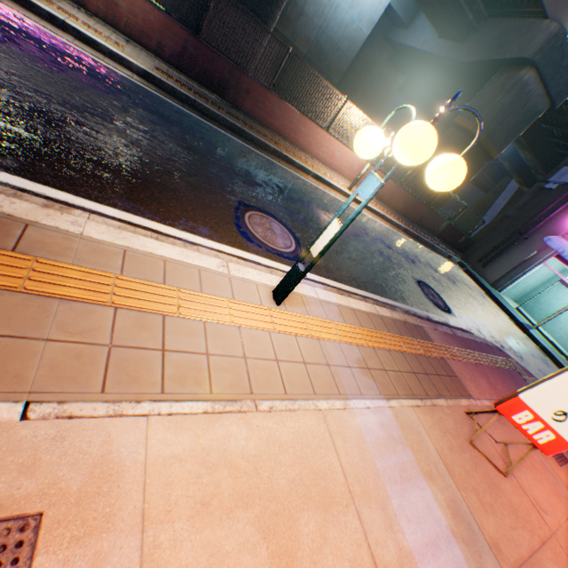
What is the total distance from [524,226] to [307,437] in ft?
60.7

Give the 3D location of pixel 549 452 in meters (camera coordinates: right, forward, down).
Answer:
(3.21, 3.43, 2.03)

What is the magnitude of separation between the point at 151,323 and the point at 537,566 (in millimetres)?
4333

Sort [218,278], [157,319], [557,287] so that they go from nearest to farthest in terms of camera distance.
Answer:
[157,319]
[218,278]
[557,287]

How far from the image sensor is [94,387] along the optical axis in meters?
1.69

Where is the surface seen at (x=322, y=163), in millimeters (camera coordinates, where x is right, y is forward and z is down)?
(1586, 11664, -4939)

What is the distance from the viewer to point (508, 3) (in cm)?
1333

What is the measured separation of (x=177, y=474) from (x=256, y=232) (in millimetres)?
3667

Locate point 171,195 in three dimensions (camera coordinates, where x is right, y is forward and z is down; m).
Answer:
(-1.58, 4.00, -1.24)

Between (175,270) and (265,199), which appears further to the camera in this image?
(265,199)

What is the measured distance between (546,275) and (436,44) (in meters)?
14.8

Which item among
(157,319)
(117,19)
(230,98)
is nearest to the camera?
(157,319)

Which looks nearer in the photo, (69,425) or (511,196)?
(69,425)

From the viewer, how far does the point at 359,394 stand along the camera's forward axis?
304 cm

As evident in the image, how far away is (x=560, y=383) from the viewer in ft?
10.4

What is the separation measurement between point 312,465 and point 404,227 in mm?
12502

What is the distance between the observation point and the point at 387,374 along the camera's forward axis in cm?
361

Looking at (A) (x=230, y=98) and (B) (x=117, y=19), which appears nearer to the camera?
(B) (x=117, y=19)

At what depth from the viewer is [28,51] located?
4488 mm

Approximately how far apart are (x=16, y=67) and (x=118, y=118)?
1.27 metres

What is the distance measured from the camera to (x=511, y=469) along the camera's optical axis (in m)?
3.54

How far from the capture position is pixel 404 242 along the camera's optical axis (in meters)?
11.4

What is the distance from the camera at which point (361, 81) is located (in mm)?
22109
